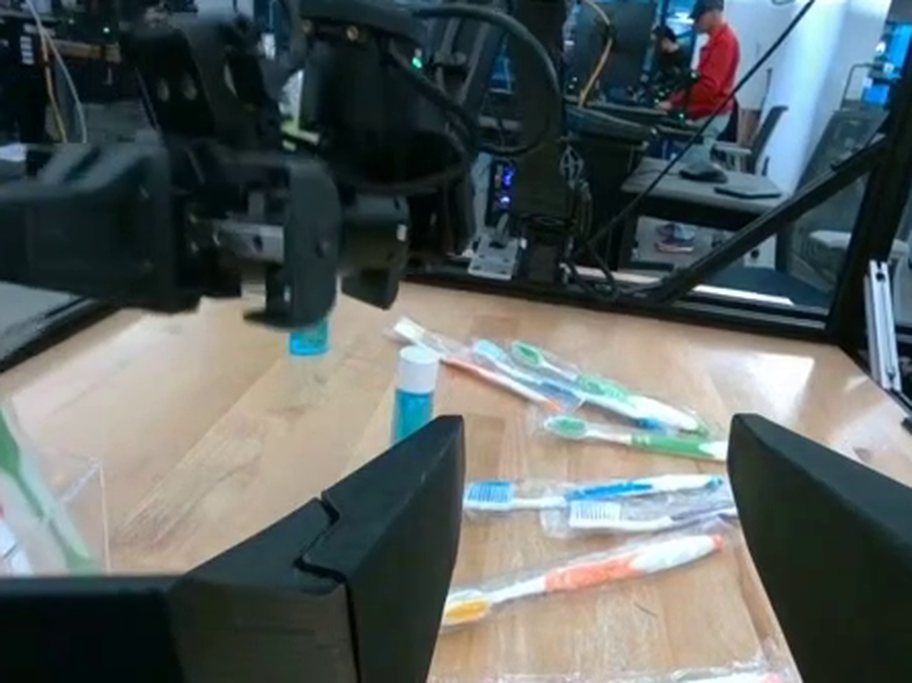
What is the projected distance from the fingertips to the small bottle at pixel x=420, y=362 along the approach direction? Approx. 9.4 inches.
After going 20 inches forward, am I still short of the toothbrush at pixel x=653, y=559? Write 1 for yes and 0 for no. 0
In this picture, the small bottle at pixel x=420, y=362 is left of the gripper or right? Left.
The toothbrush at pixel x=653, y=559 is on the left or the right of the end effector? Right.
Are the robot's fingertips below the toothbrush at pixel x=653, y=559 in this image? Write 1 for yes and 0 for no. 0.
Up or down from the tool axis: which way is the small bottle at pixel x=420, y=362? Down.
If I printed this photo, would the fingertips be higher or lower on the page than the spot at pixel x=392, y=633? Higher.
